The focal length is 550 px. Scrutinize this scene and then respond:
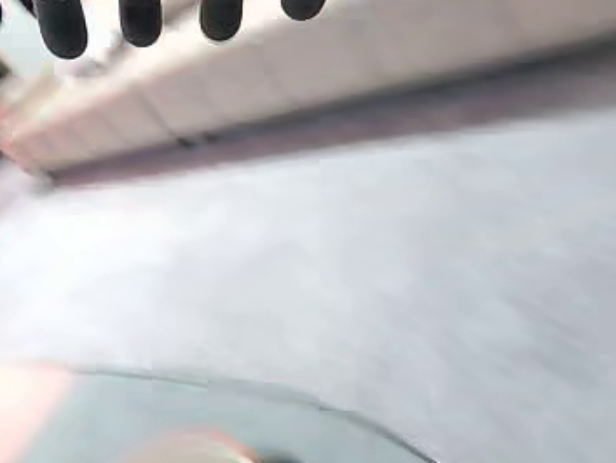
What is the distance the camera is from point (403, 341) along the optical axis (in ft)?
2.97

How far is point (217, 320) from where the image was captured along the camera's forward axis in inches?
43.87

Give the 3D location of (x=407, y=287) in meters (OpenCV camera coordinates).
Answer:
(0.156, 0.089, 0.977)

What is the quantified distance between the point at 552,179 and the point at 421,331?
0.34 m

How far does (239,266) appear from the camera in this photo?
3.952ft

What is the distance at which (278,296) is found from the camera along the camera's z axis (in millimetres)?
1090

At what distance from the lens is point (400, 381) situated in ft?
2.84

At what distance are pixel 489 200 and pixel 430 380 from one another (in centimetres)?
34.9

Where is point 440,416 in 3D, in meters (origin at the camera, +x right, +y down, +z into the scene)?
(0.166, 0.241, 0.810)

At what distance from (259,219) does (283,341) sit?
372mm

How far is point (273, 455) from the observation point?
0.38 m

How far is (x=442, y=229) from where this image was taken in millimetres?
1031

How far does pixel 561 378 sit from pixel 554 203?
30.6 cm

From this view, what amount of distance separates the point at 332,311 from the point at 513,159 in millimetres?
422

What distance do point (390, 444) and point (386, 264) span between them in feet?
2.23

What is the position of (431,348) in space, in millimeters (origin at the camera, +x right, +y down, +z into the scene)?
(171, 167, 882)

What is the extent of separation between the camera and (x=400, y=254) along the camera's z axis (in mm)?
1034

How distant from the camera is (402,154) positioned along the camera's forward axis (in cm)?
123.1
